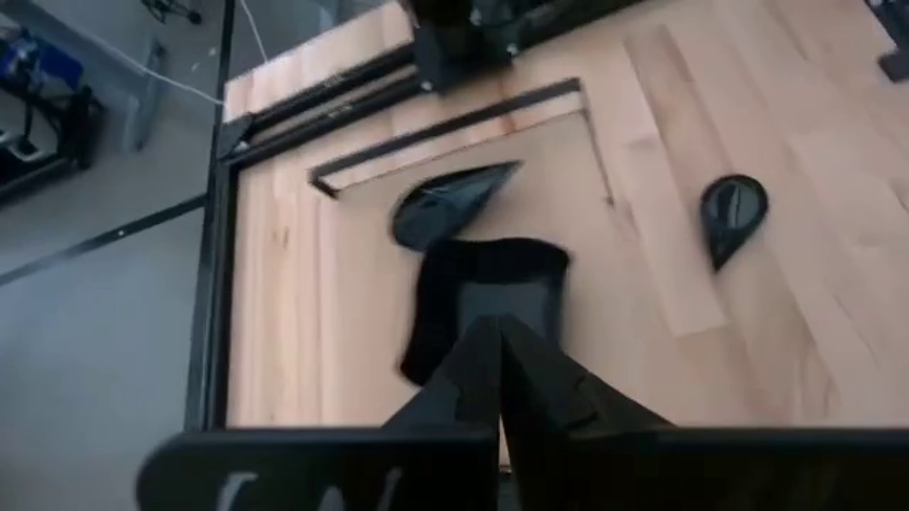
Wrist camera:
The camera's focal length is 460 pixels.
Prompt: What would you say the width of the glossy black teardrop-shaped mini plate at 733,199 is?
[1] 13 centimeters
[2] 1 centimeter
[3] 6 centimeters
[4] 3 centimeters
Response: [3]

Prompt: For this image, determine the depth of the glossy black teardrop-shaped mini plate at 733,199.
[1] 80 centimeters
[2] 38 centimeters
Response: [2]

